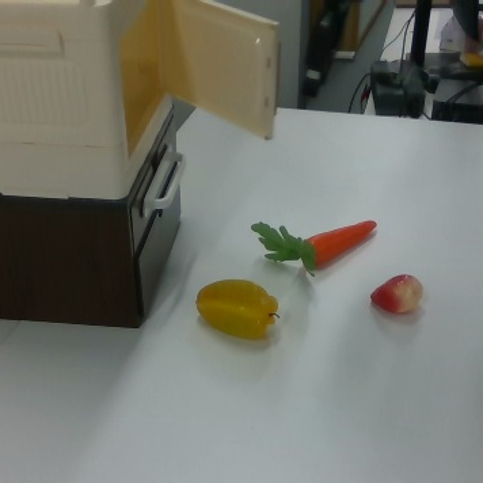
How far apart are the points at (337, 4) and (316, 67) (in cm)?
7.7
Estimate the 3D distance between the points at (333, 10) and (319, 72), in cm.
8.0
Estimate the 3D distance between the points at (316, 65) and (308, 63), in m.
0.011
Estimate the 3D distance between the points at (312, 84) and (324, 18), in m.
0.087
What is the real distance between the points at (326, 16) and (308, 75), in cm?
7.7
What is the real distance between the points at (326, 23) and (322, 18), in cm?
1.5
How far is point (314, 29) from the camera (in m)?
1.018
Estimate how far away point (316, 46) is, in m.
1.033
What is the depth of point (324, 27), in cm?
101.6
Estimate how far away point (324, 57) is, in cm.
104.0
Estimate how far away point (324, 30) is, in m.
1.016
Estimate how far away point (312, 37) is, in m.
1.026
